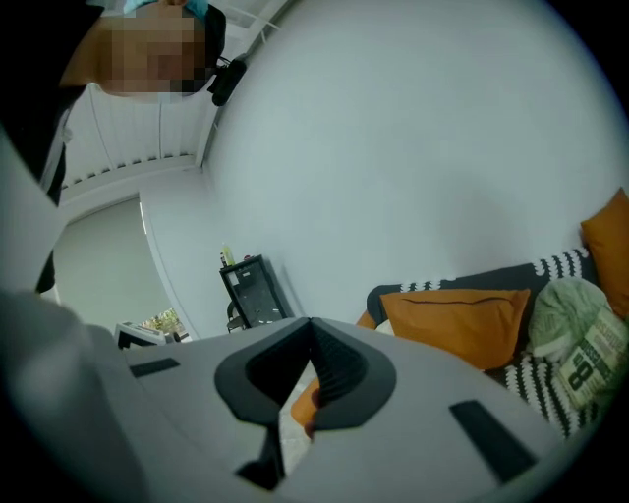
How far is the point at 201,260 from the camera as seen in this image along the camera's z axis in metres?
1.748

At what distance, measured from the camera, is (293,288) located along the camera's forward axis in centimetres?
126.0

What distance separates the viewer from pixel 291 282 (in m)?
1.248

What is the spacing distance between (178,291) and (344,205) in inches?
85.43

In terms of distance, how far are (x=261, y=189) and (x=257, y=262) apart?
0.591 meters

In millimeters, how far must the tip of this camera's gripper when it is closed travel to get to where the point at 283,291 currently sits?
1372

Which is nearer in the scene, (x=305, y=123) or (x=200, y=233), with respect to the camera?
(x=305, y=123)

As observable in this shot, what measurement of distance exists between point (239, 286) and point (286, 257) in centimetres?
46.4

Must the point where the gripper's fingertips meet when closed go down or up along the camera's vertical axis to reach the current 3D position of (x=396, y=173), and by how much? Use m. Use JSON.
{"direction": "up", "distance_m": 0.357}

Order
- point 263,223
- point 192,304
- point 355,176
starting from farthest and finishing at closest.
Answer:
point 192,304, point 263,223, point 355,176

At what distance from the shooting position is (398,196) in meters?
0.555

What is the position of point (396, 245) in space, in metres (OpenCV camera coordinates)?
(0.373, -0.012, 0.625)

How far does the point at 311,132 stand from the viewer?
695mm

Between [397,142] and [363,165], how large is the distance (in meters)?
0.177

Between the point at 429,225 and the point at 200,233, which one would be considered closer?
the point at 429,225

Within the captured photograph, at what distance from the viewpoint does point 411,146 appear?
45.0cm

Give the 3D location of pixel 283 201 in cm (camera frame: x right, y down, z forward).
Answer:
(-21.4, -32.1, 100.2)

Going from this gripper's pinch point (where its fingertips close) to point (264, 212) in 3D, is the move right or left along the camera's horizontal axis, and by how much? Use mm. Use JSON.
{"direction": "left", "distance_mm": 402}

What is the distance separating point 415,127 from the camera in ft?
1.339

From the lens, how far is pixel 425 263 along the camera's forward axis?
1.840 ft

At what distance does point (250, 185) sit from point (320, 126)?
82.2 cm

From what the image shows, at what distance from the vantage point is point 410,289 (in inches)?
23.58

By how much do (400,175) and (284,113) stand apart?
815 mm

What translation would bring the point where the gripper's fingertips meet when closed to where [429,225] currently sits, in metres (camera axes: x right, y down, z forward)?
(0.472, -0.143, 0.400)

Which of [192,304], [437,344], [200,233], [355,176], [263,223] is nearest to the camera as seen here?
[437,344]

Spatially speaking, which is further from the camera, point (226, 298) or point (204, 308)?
point (226, 298)

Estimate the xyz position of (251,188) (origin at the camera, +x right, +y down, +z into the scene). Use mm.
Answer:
(-558, -529, 1208)
